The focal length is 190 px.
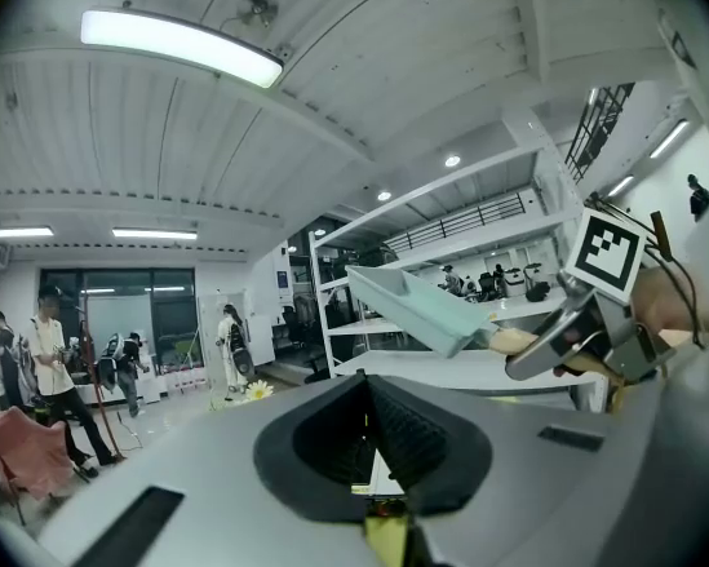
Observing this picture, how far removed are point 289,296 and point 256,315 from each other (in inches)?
47.88

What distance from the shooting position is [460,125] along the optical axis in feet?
4.60

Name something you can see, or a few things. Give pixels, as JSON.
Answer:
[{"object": "pan", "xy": [412, 306]}]

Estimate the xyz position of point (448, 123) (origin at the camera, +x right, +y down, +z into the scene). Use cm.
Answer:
(90.2, -155.1, 145.0)

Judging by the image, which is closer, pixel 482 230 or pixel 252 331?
pixel 252 331

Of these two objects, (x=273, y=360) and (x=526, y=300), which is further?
(x=273, y=360)

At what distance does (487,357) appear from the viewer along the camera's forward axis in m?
1.27

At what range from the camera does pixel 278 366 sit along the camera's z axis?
3.90 metres

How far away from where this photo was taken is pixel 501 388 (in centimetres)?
86.2

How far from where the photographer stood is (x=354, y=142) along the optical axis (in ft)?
5.73

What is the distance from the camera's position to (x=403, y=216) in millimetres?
1541

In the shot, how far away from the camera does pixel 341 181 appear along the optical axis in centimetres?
235.1

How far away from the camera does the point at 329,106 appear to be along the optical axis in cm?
135.4

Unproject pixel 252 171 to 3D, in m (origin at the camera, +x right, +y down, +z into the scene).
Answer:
(-1.203, -1.315, 1.961)

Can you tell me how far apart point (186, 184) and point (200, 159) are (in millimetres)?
484

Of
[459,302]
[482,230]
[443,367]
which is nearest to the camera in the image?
[459,302]

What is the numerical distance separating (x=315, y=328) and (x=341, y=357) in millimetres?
2213

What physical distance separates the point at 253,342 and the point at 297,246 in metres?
3.20
